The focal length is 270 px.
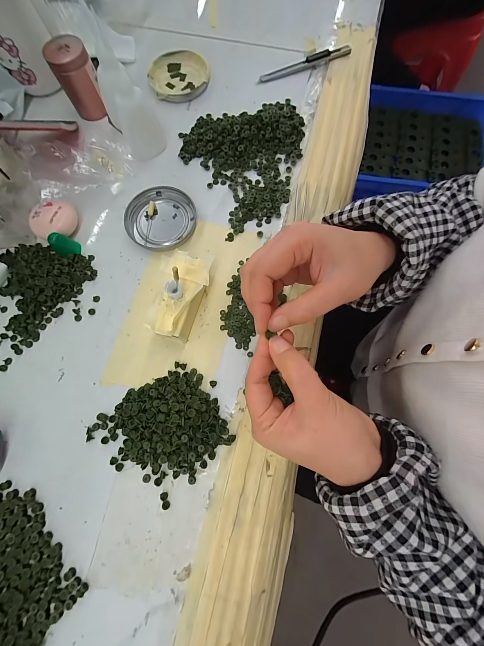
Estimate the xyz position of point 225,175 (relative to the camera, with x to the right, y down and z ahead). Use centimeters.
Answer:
(-1.9, -17.7, 32.0)

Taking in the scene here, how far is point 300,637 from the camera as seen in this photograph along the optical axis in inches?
33.81

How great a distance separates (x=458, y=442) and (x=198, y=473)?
0.667 feet

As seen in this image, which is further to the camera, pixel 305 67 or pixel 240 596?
pixel 305 67

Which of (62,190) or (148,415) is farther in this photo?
(62,190)

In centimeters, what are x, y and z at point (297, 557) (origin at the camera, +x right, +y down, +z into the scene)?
(18.7, 79.6, 90.8)

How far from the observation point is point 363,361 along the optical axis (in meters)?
0.415

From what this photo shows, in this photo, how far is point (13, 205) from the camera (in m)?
0.313

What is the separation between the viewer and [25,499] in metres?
0.238

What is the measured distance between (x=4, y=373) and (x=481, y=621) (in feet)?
1.451

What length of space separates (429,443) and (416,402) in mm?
34

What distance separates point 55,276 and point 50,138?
0.161 meters

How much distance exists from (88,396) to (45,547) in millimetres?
126

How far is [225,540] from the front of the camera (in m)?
0.225

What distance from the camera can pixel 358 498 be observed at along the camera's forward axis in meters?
0.167

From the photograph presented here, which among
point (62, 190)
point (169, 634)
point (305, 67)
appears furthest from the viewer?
point (305, 67)

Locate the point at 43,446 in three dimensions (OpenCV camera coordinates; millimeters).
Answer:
(-187, 116, 252)

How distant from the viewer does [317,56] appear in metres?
0.353

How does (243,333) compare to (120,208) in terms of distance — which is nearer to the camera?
(243,333)

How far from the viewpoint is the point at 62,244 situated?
0.286m

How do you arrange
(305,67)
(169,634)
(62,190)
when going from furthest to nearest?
(305,67)
(62,190)
(169,634)

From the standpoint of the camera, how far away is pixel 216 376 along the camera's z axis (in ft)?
0.872

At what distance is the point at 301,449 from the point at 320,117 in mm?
383
